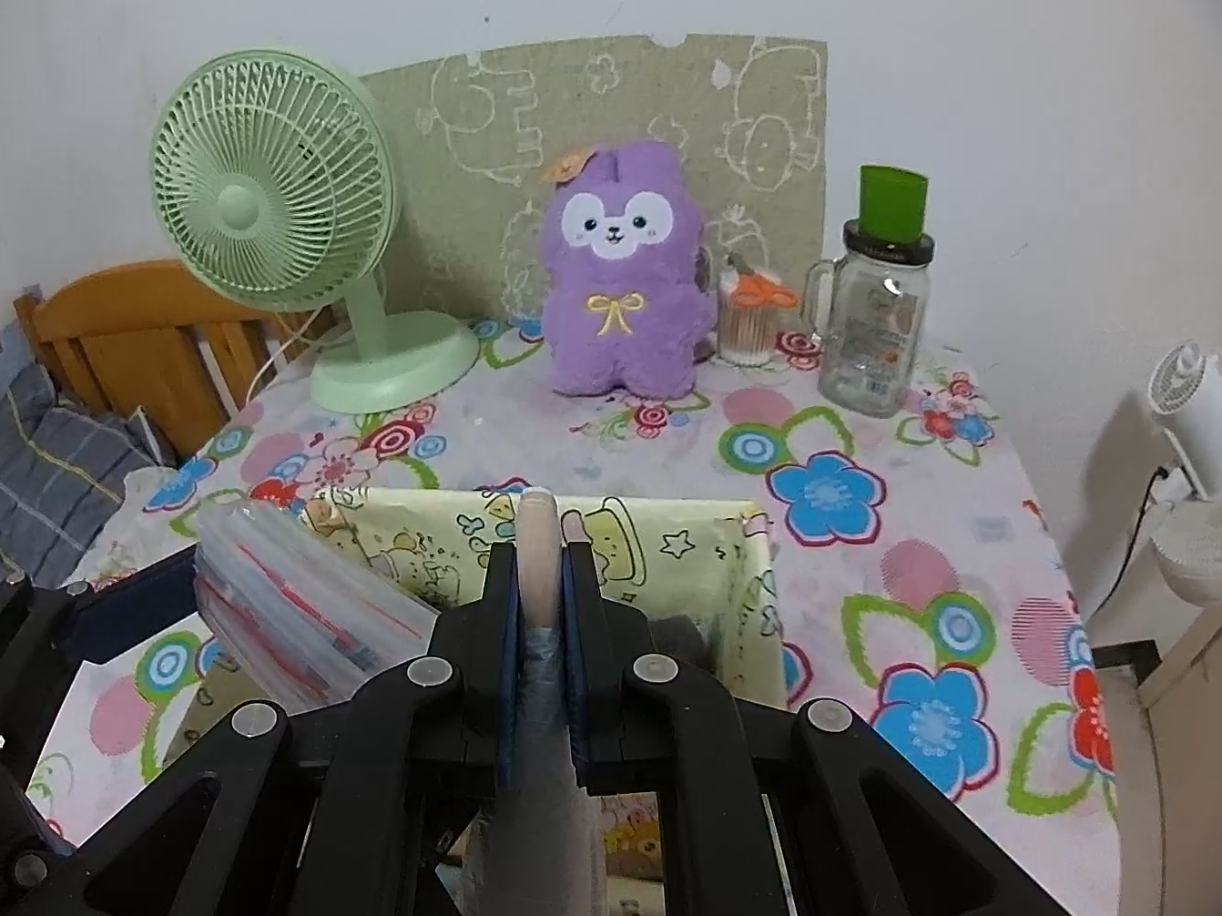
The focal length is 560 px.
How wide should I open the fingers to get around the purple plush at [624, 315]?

11.9 centimeters

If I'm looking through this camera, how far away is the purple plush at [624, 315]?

41.9 centimeters

